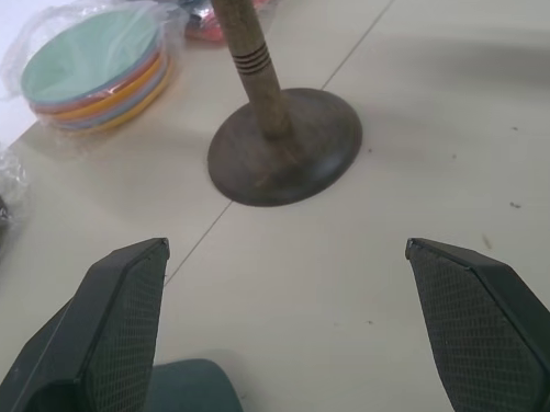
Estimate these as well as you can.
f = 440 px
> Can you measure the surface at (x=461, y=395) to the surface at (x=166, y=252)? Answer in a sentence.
The distance separating the surface at (x=461, y=395) and the surface at (x=166, y=252) is roughly 0.07 m.
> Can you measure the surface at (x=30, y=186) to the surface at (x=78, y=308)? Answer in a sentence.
The distance separating the surface at (x=30, y=186) and the surface at (x=78, y=308) is roughly 0.50 m.
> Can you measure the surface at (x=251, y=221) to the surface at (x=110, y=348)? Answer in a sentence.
The distance separating the surface at (x=251, y=221) and the surface at (x=110, y=348) is roughly 0.31 m.
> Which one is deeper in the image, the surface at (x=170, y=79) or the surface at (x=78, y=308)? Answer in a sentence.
Ranking the surface at (x=78, y=308) and the surface at (x=170, y=79) by depth, the farther comes out as the surface at (x=170, y=79).
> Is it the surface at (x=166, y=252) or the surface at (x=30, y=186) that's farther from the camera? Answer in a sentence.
Of the surface at (x=166, y=252) and the surface at (x=30, y=186), the camera is farther from the surface at (x=30, y=186).
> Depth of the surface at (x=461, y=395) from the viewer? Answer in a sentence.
Relative to the camera, the surface at (x=461, y=395) sits at a depth of 0.08 m.
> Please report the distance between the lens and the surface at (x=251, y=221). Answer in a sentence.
The surface at (x=251, y=221) appears at a camera distance of 0.37 m.
